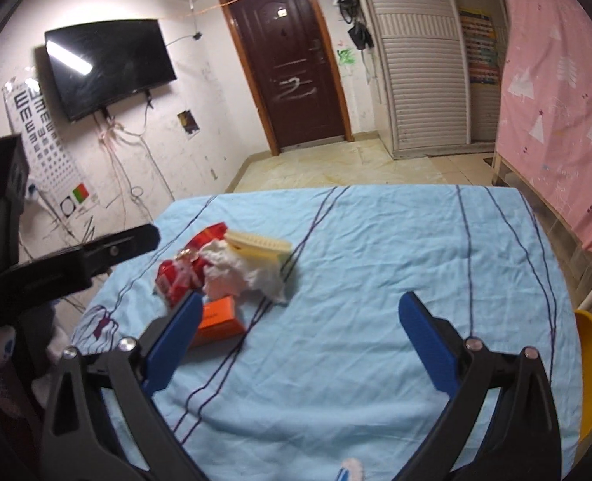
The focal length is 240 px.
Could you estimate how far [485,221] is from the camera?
19.3cm

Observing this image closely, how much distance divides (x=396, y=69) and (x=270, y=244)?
183.9cm

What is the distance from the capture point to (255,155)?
2599 mm

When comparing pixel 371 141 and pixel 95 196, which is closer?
pixel 95 196

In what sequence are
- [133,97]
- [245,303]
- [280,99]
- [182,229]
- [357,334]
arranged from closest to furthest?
[357,334] < [245,303] < [182,229] < [133,97] < [280,99]

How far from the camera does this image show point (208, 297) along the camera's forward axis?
22.5 cm

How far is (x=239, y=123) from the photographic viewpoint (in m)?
2.35

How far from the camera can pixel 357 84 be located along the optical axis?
1941mm

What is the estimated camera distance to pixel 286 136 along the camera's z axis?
2.46 metres

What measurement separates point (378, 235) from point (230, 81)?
2545 mm

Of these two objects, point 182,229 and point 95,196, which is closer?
point 182,229

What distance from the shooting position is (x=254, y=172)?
237.3cm

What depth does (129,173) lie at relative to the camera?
1018mm

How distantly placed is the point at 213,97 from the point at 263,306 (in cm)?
238.6

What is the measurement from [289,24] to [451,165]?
6.550ft

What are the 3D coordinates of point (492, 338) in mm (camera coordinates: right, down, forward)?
(141, 73, 118)

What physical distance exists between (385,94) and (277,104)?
1.18 m

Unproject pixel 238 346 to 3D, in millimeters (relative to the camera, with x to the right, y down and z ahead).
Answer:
(-47, 87, 178)

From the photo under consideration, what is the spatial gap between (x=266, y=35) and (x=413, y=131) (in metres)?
1.69

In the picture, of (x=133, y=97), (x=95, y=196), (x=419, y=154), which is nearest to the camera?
(x=95, y=196)

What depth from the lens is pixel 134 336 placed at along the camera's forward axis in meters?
0.20

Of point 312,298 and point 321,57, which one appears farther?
point 321,57

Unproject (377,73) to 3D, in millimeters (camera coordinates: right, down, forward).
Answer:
(637, -1301, 1463)
